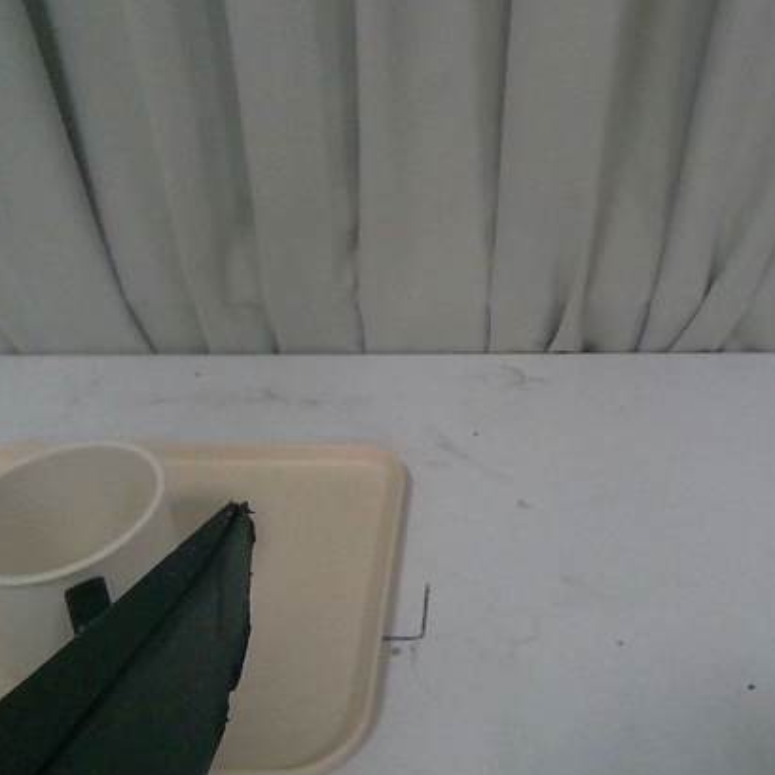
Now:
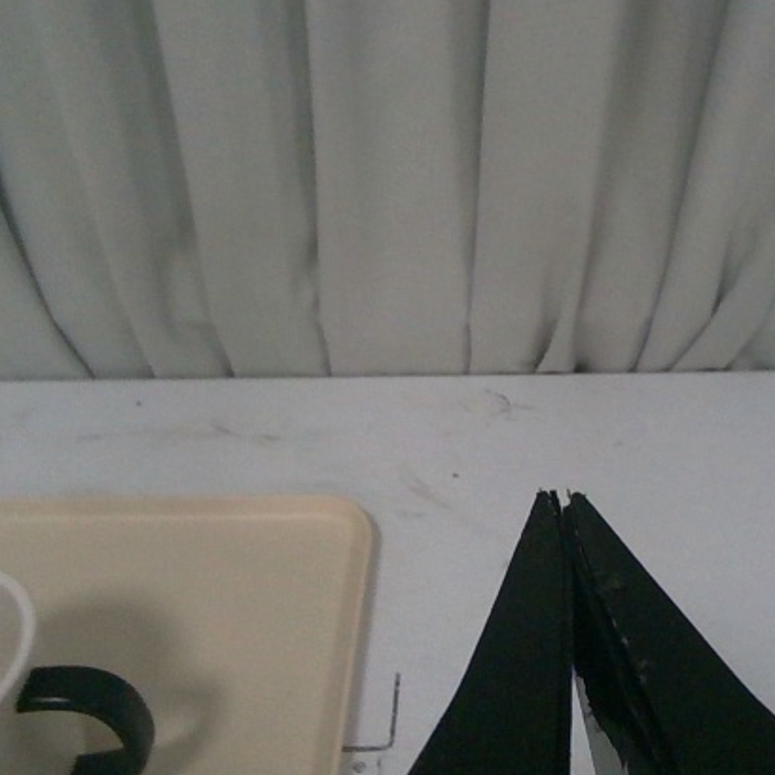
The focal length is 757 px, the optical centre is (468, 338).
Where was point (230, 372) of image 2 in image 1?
[276, 349]
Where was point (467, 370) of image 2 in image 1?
[486, 349]
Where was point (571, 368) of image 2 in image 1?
[579, 348]
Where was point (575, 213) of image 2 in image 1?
[581, 205]
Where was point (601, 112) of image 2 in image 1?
[604, 118]
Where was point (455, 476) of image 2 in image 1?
[476, 435]
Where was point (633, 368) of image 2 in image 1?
[635, 349]
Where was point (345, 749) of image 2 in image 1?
[385, 638]
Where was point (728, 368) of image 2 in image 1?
[720, 350]
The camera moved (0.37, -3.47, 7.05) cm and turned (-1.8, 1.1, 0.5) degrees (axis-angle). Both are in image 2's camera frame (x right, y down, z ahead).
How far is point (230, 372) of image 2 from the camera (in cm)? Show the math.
Same point in image 1: (276, 349)
Lens distortion: small
Without the rotation = (276, 349) rotated by (1.8, -1.1, -0.5) degrees = (260, 327)
Shift in y = 327 - 372 = -45 px
Pixels from centre = 327 - 338 = -11 px
Depth = (focal length * move down - pixels from centre * move ahead) / shift = (757 * (-3.47) - (-11) * 7.05) / (-45) = (-2626.79 - (-77.55)) / (-45) = -2549.24 / (-45) = 56.6 cm
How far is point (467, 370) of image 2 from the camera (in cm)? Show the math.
Same point in image 1: (486, 349)
Lens distortion: small
Without the rotation = (486, 349) rotated by (1.8, -1.1, -0.5) degrees = (471, 325)
Shift in y = 325 - 370 = -45 px
Pixels from centre = 325 - 338 = -13 px
Depth = (focal length * move down - pixels from centre * move ahead) / shift = (757 * (-3.47) - (-13) * 7.05) / (-45) = (-2626.79 - (-91.65)) / (-45) = -2535.14 / (-45) = 56.3 cm
